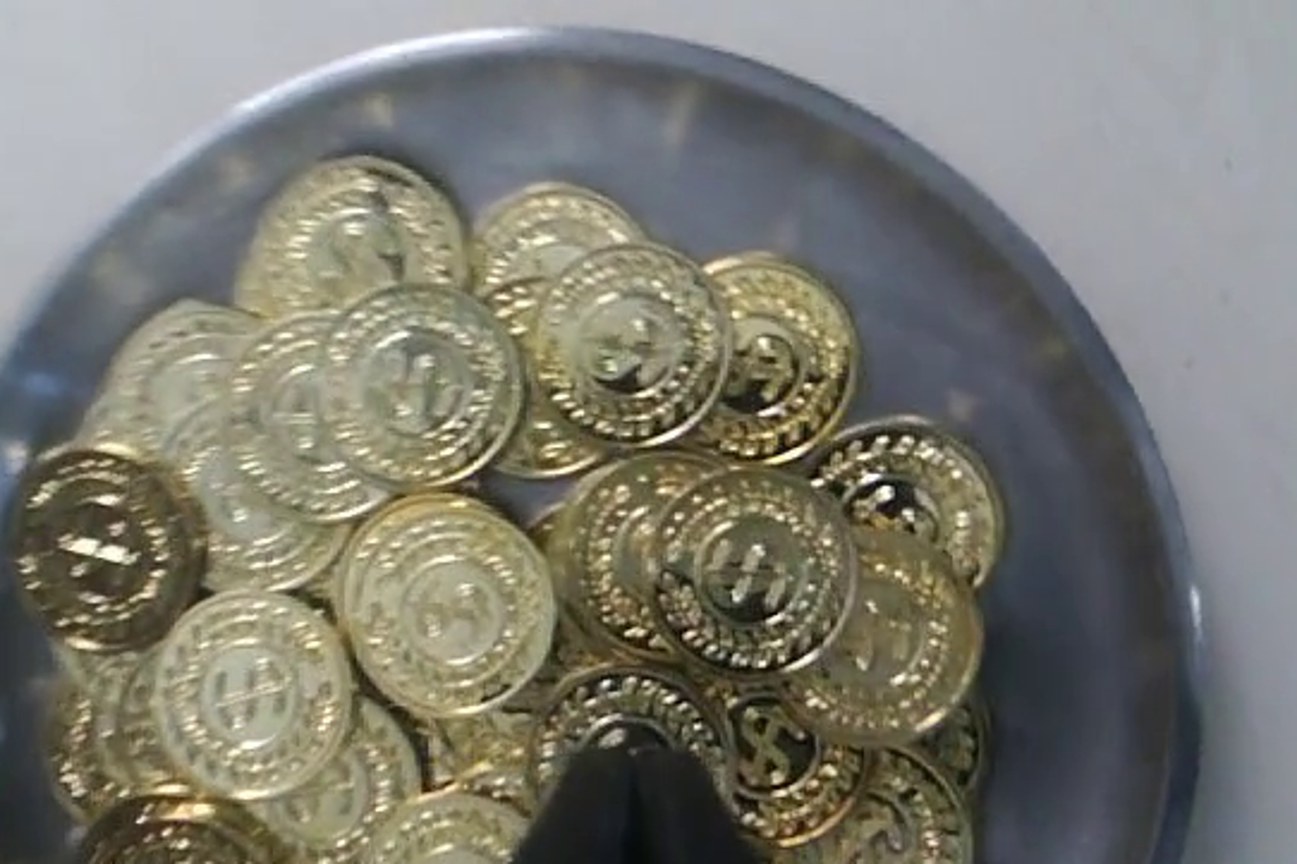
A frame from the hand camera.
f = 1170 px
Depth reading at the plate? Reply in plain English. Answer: It's 188 millimeters away.
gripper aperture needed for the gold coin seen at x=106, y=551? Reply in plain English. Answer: Maybe 33 millimeters.
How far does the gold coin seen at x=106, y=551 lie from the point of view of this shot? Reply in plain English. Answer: That's 198 millimeters.
